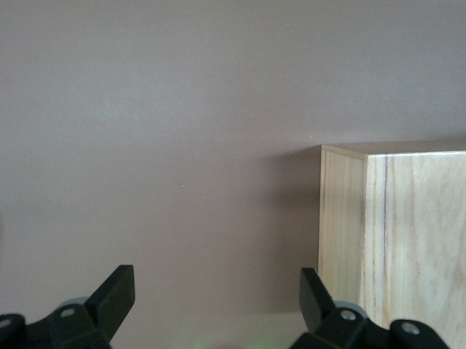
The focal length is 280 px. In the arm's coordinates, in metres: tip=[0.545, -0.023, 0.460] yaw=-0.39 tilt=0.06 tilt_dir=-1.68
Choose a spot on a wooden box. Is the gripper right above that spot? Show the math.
Wooden box: at (393, 233)
Spot straight below the gripper: (227, 176)
Error right in the image: about 0.258 m
Error up in the image: about -0.065 m
Image right, in the arm's axes = (cos(yaw), sin(yaw)) = (cos(-0.39), sin(-0.39)) = (0.925, -0.380)
Image up, in the arm's axes = (-sin(yaw), cos(yaw)) = (0.380, 0.925)
Move = error right * image right + error up * image up = 0.258 * (0.925, -0.380) + (-0.065) * (0.380, 0.925) = (0.214, -0.158) m
Goal = tip + move = (0.545, -0.023) + (0.214, -0.158) = (0.759, -0.181) m
Length of the move = sqrt(0.214^2 + (-0.158)^2) = 0.266 m
Lined up (within 0.02 m)? 0.266 >= 0.02, so no
